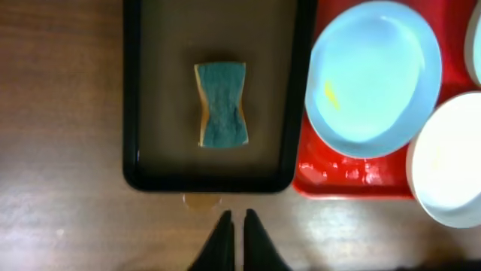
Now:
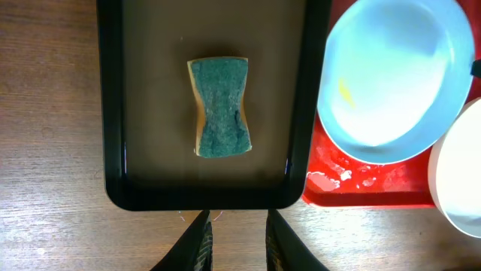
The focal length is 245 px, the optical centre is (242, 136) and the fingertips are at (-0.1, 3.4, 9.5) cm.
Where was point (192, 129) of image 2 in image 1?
[196, 124]
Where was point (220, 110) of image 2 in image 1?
[222, 107]
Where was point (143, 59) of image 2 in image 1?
[156, 62]
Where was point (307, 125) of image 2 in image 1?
[296, 121]
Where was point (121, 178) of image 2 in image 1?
[134, 165]
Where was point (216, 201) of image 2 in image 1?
[215, 187]
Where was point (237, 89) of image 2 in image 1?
[236, 89]
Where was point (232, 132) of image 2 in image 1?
[232, 126]
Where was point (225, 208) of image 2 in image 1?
[224, 194]
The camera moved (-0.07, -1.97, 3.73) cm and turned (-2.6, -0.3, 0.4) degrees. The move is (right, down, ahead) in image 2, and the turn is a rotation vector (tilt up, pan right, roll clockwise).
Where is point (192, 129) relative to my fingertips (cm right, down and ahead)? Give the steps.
In image 1: (196, 124)
Lens distortion: small
With the camera's turn undone = (196, 124) rotated by (2.6, 0.3, -0.4) degrees = (197, 113)
Disparity in y = 113 - 129 = -16 px
Pixels from centre = 113 - 136 = -23 px
Depth = (focal length · move down - pixels from centre · move ahead) / disparity = (245 · (-1.97) - (-23) · 3.73) / (-16) = (-482.65 - (-85.79)) / (-16) = -396.86 / (-16) = 24.8 cm
Right of the camera = (x - centre x) · depth / focal length = (192 - 242) · 24.8 / 245 = -5.1 cm
Down from the camera = (y - centre y) · depth / focal length = (129 - 136) · 24.8 / 245 = -0.7 cm
From the fingertips = (right, down, depth) - fingertips = (-5.1, -0.7, 24.8) - (-0.1, 3.4, 9.5) = (-5.0, -4.1, 15.3) cm
If I closed now, would that point be between the fingertips? no
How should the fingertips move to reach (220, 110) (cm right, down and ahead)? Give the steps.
In image 1: (222, 107)
Lens distortion: small
With the camera's turn undone = (222, 107) rotated by (2.6, 0.3, -0.4) degrees = (223, 96)
Disparity in y = 96 - 110 = -14 px
Pixels from centre = 96 - 136 = -40 px
Depth = (focal length · move down - pixels from centre · move ahead) / disparity = (245 · (-1.97) - (-40) · 3.73) / (-14) = (-482.65 - (-149.2)) / (-14) = -333.45 / (-14) = 23.8 cm
Right of the camera = (x - centre x) · depth / focal length = (220 - 242) · 23.8 / 245 = -2.1 cm
Down from the camera = (y - centre y) · depth / focal length = (110 - 136) · 23.8 / 245 = -2.5 cm
From the fingertips = (right, down, depth) - fingertips = (-2.1, -2.5, 23.8) - (-0.1, 3.4, 9.5) = (-2.0, -5.9, 14.3) cm
If I closed now, would that point be between the fingertips? no
